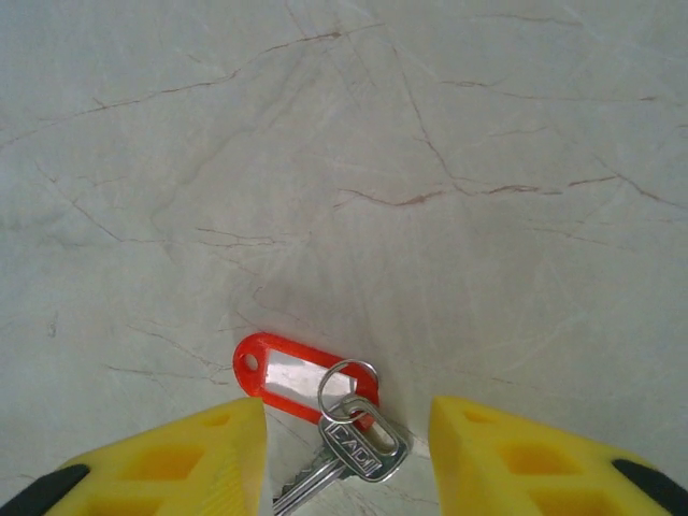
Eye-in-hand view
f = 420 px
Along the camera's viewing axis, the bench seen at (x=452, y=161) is 4.3 inches out.
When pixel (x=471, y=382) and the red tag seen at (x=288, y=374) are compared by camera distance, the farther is the red tag seen at (x=288, y=374).
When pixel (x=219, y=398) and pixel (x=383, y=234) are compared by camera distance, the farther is pixel (x=219, y=398).
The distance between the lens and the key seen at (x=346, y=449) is 4.8 inches.
